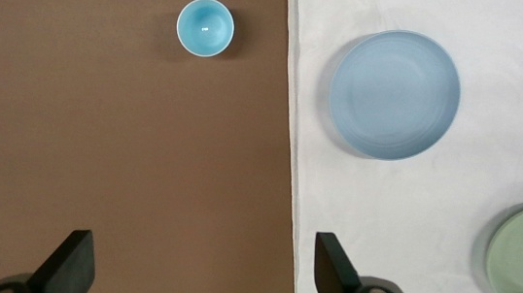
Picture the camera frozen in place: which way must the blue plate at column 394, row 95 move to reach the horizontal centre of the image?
Left.
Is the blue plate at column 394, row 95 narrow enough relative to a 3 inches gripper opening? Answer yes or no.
No.
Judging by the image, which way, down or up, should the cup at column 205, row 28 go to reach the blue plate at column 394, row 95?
Down.
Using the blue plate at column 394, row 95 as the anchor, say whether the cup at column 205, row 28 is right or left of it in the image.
Left.
